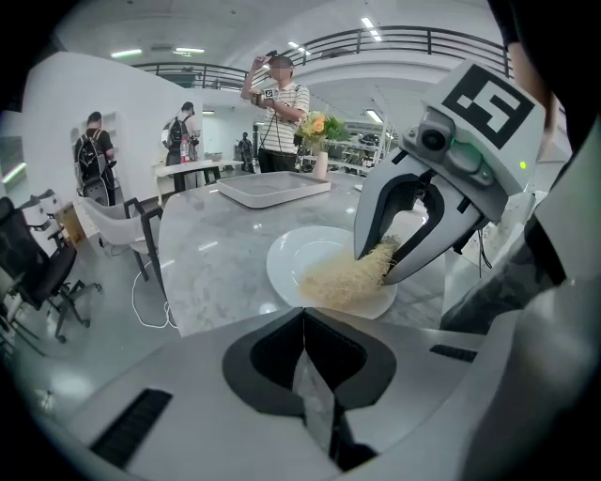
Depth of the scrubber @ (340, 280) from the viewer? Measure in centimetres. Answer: 10.6 centimetres
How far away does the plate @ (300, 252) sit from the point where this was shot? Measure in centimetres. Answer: 17.9 centimetres
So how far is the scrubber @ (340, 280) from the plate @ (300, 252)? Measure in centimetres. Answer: 8.1 centimetres
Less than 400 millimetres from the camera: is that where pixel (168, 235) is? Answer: yes
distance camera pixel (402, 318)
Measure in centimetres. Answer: 11.3 centimetres
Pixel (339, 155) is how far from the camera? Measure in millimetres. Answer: 2659 millimetres
